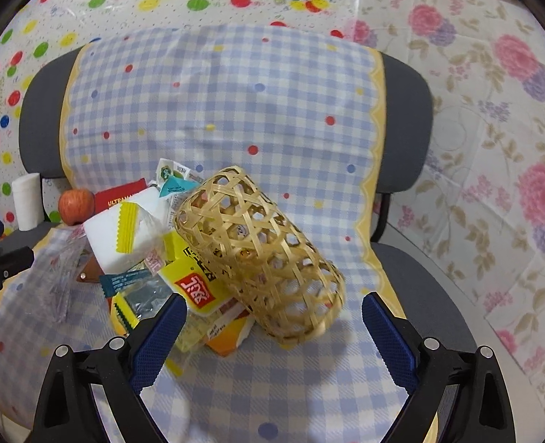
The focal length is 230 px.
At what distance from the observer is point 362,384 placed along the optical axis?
15.4 centimetres

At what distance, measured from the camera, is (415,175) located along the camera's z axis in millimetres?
348

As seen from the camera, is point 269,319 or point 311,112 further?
point 311,112

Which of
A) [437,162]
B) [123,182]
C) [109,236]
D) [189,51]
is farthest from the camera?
[437,162]

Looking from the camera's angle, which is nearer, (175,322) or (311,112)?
(175,322)

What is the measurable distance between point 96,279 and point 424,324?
1.281 feet

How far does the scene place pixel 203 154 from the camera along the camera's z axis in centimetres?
32.4

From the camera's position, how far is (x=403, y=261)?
0.324 meters

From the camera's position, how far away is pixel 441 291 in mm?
260

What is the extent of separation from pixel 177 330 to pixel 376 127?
0.374 metres

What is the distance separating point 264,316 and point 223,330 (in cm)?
4.2

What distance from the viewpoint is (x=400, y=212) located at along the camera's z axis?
50.5 cm

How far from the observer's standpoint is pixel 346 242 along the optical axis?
0.356 meters

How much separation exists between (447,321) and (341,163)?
0.287 meters

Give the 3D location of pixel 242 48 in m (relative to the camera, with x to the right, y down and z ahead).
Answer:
(-0.047, -0.272, 0.273)

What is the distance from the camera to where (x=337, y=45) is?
28.6 cm

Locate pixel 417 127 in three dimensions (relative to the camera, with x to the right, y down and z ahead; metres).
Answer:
(0.257, -0.172, 0.316)

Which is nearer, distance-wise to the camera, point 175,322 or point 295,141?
point 175,322

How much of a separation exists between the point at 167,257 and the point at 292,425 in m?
0.173

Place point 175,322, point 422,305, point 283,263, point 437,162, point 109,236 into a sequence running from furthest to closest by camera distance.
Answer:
1. point 437,162
2. point 422,305
3. point 109,236
4. point 283,263
5. point 175,322

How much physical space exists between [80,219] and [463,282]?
30.38 inches

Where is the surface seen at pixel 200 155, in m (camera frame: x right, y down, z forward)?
(-0.111, -0.102, 0.324)

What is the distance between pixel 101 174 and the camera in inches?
12.09
